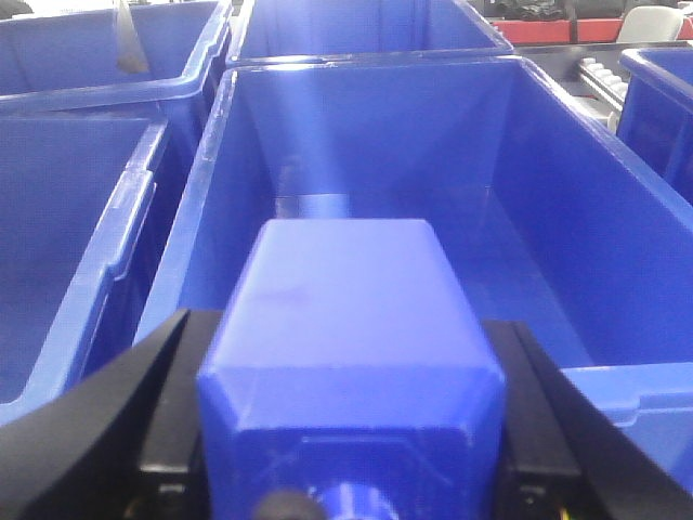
<question>Work out how far the spot located at (347, 325) is from the camera's viewpoint. Measure in cm. Tell me briefly.</question>
<answer>Looks like 8.6 cm.</answer>
<question>What's the range from the camera to the point at (656, 275), in cm? Tell me briefly.</question>
<answer>Maybe 38.5 cm.</answer>
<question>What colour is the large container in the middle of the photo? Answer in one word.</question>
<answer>Blue</answer>
<question>So how far is the point at (259, 101) from the spot located at (347, 325), in cm? Tell me briefly.</question>
<answer>Close to 58.0 cm.</answer>
<question>Give me the depth of the bin located at (562, 206). Measure in cm. Tell me briefly.</question>
<answer>Roughly 51.9 cm.</answer>
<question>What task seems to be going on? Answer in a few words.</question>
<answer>Picking or placing items in bins</answer>
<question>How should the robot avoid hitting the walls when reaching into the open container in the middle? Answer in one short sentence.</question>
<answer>Come in from above through the open top and stay clear of the side walls.</answer>
